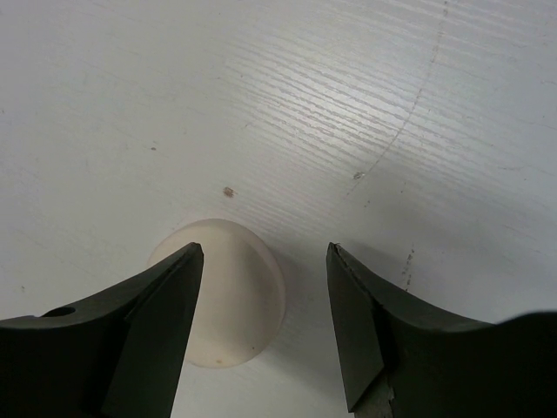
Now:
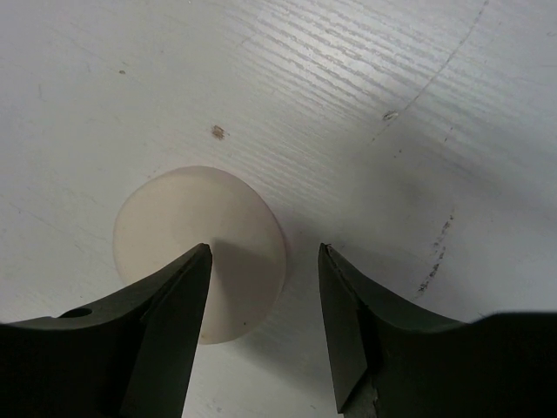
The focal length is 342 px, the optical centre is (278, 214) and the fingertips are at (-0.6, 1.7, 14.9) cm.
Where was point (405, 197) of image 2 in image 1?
[375, 236]
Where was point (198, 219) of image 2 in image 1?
[213, 261]
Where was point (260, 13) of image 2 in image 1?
[259, 105]
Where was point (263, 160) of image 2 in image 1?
[264, 212]
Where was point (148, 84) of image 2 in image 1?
[173, 157]
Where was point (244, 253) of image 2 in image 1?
[250, 288]
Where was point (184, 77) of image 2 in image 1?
[202, 152]
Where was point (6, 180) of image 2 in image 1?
[52, 235]
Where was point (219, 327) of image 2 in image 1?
[231, 352]
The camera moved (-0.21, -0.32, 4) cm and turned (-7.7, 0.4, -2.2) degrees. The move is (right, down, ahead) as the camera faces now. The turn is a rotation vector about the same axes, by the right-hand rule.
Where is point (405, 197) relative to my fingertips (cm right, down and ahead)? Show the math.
Same point in image 1: (375, 236)
Lens distortion: small
With the camera's turn undone = (375, 236) rotated by (7.7, -0.4, 2.2) degrees = (372, 194)
Disparity in x = 372 - 405 = -33 px
Pixels from centre = 372 - 278 = 94 px
Depth = (focal length * move right - pixels from centre * move ahead) / disparity = (342 * (-0.21) - 94 * 4) / (-33) = (-71.82 - 376) / (-33) = -447.82 / (-33) = 13.6 cm
Right of the camera = (x - centre x) * depth / focal length = (405 - 278) * 13.6 / 342 = 5.1 cm
Down from the camera = (y - centre y) * depth / focal length = (197 - 214) * 13.6 / 342 = -0.7 cm
Offset = (right, down, depth) - fingertips = (5.1, -0.7, 13.6) - (-0.6, 1.7, 14.9) = (5.7, -2.4, -1.3) cm
Would the fingertips close on that exact spot? no
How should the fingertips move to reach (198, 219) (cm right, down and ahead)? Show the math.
Same point in image 1: (213, 261)
Lens distortion: small
With the camera's turn undone = (213, 261) rotated by (7.7, -0.4, 2.2) degrees = (210, 212)
Disparity in x = 210 - 198 = 12 px
Pixels from centre = 210 - 278 = -68 px
Depth = (focal length * move right - pixels from centre * move ahead) / disparity = (342 * (-0.21) - (-68) * 4) / 12 = (-71.82 - (-272)) / 12 = 200.18 / 12 = 16.7 cm
Right of the camera = (x - centre x) * depth / focal length = (198 - 278) * 16.7 / 342 = -3.9 cm
Down from the camera = (y - centre y) * depth / focal length = (219 - 214) * 16.7 / 342 = 0.2 cm
Offset = (right, down, depth) - fingertips = (-3.9, 0.2, 16.7) - (-0.6, 1.7, 14.9) = (-3.3, -1.5, 1.8) cm
Would the fingertips close on that exact spot? no
